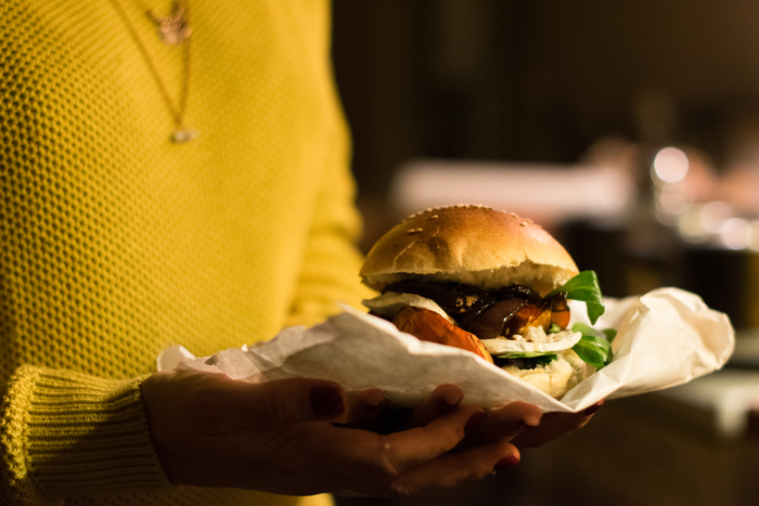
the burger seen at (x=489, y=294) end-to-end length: 130 mm
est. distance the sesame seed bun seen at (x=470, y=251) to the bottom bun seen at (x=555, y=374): 74 mm
